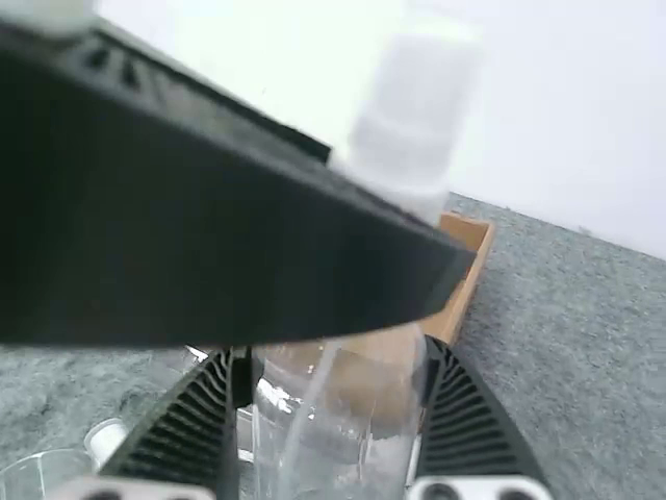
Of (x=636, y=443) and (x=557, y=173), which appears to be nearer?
(x=636, y=443)

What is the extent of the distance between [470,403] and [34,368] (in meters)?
0.26

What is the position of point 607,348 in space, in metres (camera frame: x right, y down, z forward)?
(0.174, 0.064, 0.310)

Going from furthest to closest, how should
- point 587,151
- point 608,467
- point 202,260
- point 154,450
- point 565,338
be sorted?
point 587,151 > point 565,338 > point 608,467 > point 154,450 > point 202,260

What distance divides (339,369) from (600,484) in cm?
19.8

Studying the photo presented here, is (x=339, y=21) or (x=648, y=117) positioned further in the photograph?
(x=339, y=21)

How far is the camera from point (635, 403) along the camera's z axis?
274mm

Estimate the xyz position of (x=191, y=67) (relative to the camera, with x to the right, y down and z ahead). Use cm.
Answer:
(-18.6, -22.6, 57.9)

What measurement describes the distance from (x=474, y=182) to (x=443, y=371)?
38.7 cm

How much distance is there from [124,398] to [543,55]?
0.40 meters

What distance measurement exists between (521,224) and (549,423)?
22.3 centimetres

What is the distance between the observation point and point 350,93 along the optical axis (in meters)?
0.49

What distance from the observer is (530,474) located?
0.254 feet

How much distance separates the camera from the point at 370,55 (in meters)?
0.46

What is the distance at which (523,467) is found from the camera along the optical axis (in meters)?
0.08

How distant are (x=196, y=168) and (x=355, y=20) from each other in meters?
0.46

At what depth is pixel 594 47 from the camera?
369mm

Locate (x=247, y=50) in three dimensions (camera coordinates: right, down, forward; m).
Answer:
(-0.108, -0.224, 0.528)

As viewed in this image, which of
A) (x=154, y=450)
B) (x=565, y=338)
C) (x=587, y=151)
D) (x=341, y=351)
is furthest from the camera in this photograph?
(x=587, y=151)

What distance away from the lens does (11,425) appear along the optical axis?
0.23 meters

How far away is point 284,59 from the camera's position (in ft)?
1.67

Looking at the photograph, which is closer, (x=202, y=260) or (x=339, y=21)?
(x=202, y=260)

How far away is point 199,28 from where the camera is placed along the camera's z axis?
0.55 metres
